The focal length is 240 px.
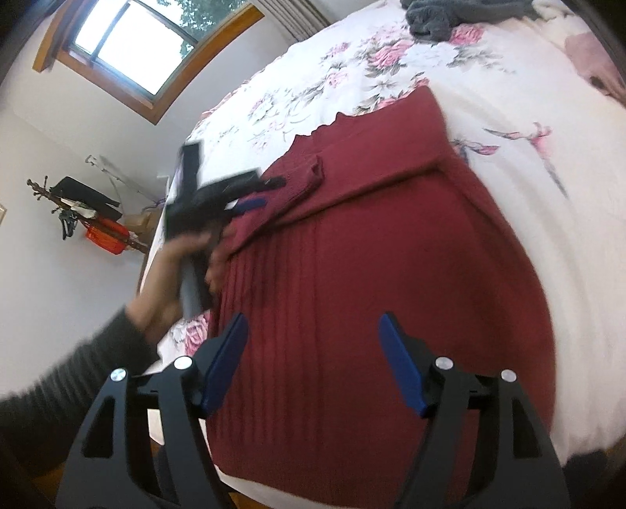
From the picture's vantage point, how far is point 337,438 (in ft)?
0.661

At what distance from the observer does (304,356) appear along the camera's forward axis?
267 millimetres

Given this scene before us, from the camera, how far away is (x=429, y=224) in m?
0.235

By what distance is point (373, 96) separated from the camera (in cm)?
39.5

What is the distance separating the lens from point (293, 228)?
0.363 m

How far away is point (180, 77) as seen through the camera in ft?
4.536

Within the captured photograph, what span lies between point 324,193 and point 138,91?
245.6cm

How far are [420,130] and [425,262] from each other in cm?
19.5

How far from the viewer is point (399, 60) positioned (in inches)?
15.12

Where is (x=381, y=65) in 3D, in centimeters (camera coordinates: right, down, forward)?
(16.2, -45.6, 41.7)

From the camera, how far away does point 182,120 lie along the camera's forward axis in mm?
1741

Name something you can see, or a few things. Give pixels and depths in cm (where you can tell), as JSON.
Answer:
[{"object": "window", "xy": [129, 42]}, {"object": "red sweater", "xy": [372, 282], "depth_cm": 25.4}, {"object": "grey garment", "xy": [449, 15]}]

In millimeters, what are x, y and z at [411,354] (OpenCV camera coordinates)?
(38, 37, 83)

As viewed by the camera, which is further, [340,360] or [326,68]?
[326,68]

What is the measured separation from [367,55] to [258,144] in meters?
0.418

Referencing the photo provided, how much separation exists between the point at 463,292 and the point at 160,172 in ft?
9.508

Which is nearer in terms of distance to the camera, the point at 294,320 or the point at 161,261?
the point at 161,261

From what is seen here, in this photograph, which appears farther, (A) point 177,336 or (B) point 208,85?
(B) point 208,85
